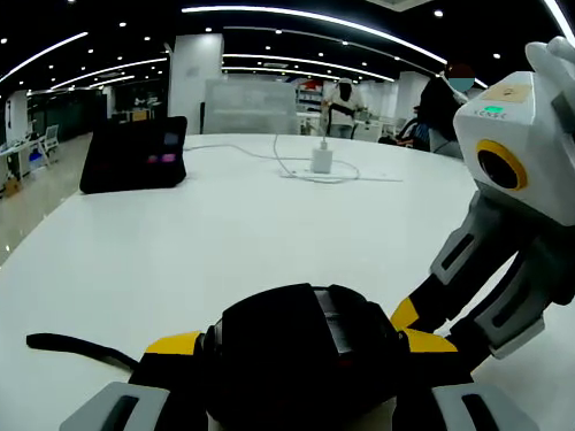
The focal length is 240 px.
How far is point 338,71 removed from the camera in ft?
16.821

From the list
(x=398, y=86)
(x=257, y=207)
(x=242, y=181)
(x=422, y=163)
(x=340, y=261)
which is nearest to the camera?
(x=340, y=261)

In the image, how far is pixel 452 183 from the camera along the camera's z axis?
62.8 cm

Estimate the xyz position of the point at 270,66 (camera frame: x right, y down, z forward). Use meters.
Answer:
(-0.467, -3.568, 5.034)

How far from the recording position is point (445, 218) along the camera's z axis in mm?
375

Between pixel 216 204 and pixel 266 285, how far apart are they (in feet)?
0.628

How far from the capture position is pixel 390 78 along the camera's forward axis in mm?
5161

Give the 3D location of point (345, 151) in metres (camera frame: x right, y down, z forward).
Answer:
(0.205, -0.232, 0.833)

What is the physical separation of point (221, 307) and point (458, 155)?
1.594m

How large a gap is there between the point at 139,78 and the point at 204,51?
1.616 metres

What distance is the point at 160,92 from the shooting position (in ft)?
13.716

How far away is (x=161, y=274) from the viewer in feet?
0.691

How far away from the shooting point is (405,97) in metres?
5.114

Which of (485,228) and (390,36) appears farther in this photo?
(390,36)

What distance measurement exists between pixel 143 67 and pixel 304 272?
589.8cm

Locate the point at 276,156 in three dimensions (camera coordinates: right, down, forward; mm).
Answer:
(-32, -162, 660)

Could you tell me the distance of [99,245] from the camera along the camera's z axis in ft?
0.771

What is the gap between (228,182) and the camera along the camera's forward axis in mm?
454

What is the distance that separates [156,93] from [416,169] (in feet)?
17.456

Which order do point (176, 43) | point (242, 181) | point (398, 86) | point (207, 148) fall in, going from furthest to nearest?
point (398, 86), point (176, 43), point (207, 148), point (242, 181)

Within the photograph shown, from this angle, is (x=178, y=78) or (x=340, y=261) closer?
(x=340, y=261)

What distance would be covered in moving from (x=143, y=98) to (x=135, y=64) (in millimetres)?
897

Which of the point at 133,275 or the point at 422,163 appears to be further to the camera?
the point at 422,163
